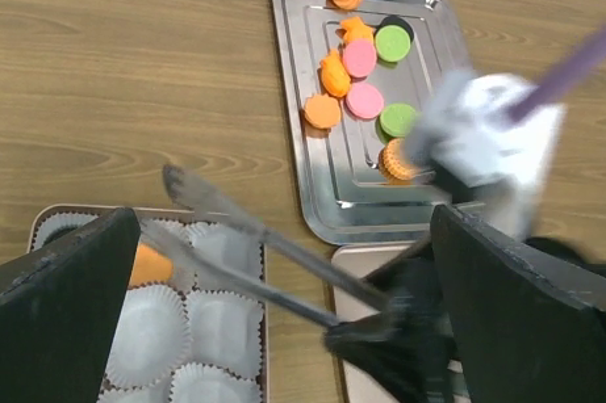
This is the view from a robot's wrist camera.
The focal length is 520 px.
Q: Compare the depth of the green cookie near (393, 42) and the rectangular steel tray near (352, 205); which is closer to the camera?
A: rectangular steel tray
